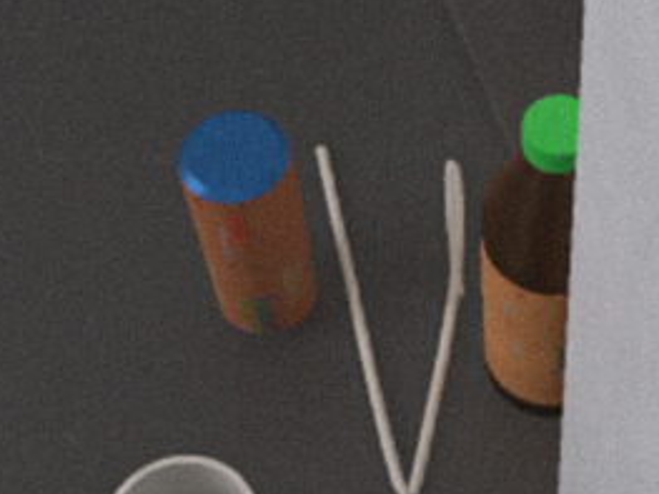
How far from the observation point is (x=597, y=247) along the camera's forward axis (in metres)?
0.531

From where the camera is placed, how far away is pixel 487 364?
840 mm

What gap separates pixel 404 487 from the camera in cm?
81.3

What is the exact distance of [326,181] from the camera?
91.6cm

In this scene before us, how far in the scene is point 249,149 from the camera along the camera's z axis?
773 millimetres

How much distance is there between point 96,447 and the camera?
0.848m

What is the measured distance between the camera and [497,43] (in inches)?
37.39
